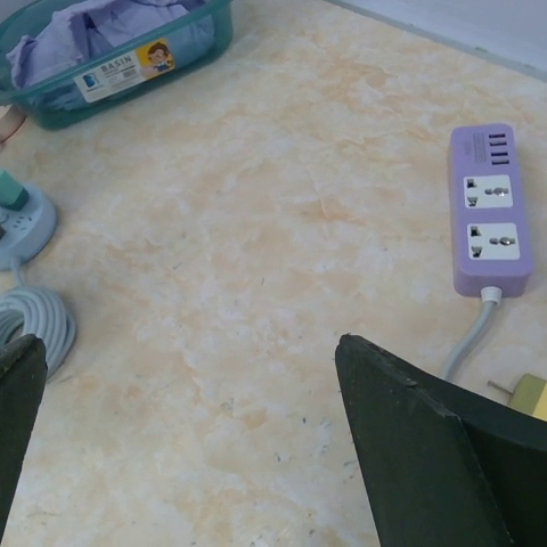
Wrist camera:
**Quick one: is the gripper right or left of the purple socket strip in the frame?**
left

**Image-space vertical direction needed to move the yellow plug onto the purple socket strip: up or down?**
up

**Would the fingertips end up beyond the yellow plug if the gripper moved forward exactly 10 centimeters? Answer yes or no.**
yes

**Judging by the photo, is the yellow plug left of the gripper fingertips or right of them?**
right

